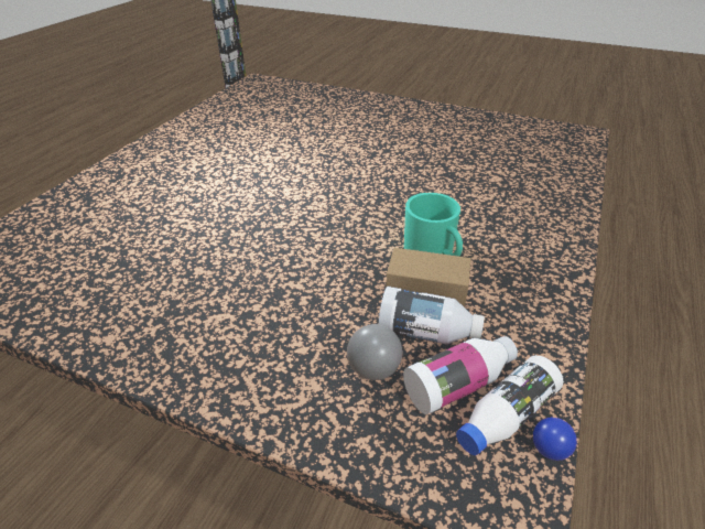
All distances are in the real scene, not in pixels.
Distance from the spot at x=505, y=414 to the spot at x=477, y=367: 2.4 inches
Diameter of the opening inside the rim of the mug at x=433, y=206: 2.9 inches
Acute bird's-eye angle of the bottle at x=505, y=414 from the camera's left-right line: 40 deg
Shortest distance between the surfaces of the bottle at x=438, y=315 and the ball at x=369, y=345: 0.6 inches
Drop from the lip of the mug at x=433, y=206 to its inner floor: 2.9 inches
